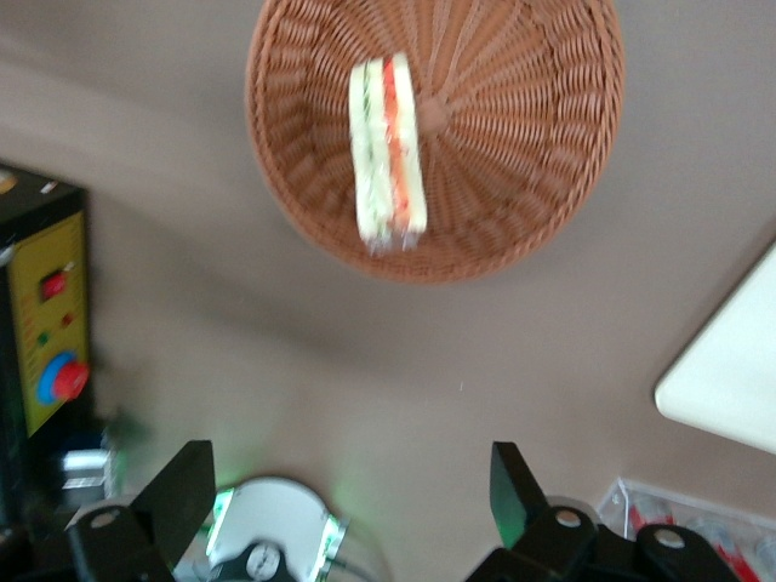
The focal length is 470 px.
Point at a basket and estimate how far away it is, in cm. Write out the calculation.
Position in the image: (523, 132)
Opposite edges: (252, 141), (612, 141)
Apparent span = 612 - 252 = 360 px
True span: about 29.1 cm
Distance = focal length * true span / apparent span = 470 * 29.1 / 360 = 38.0 cm
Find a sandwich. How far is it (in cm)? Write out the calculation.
Position in the image: (388, 146)
Opposite edges: (352, 158), (418, 151)
Apparent span = sqrt((418 - 352)^2 + (158 - 151)^2) = 66 px
True span: about 5.0 cm
Distance = focal length * true span / apparent span = 470 * 5.0 / 66 = 35.6 cm
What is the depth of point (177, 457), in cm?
13.4
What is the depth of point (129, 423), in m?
0.639
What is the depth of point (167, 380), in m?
0.597
